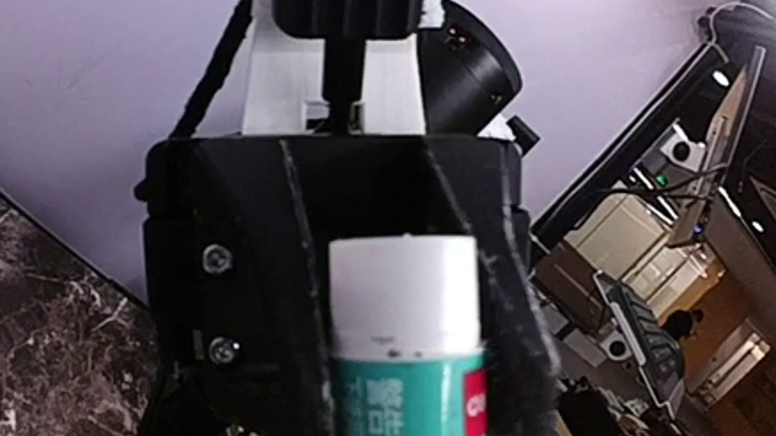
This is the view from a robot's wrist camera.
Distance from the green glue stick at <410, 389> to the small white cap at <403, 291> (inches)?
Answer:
0.5
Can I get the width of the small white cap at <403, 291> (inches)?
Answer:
0.8
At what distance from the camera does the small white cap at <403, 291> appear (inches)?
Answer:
3.1
